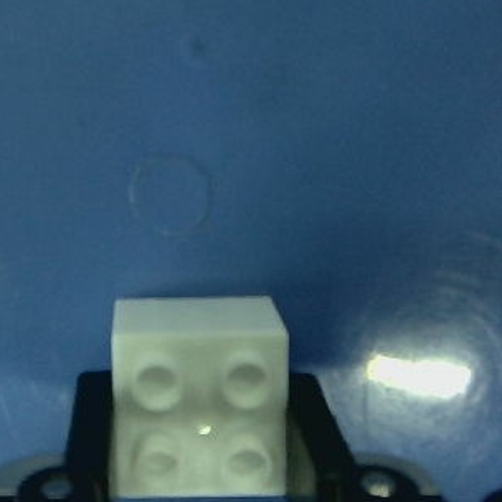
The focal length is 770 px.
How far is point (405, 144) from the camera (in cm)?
15.2
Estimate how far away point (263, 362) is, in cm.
13.9
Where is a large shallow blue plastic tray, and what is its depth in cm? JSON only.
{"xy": [5, 37], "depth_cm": 15.1}
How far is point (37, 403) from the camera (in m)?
0.16
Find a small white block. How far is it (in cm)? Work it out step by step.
Location: (197, 362)
Endpoints: (200, 299), (200, 494)
Apparent size = 494 − 299 = 195 px
Physical size ≈ 3.5 cm
Distance = focal length × physical size ÷ apparent size = 770 × 3.5 ÷ 195 = 13.8 cm
